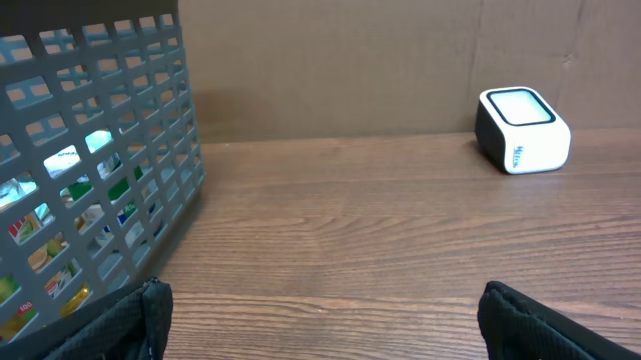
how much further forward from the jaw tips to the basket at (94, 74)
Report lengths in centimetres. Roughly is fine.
17 centimetres
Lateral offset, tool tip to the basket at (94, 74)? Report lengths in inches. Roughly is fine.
Left by 6 inches
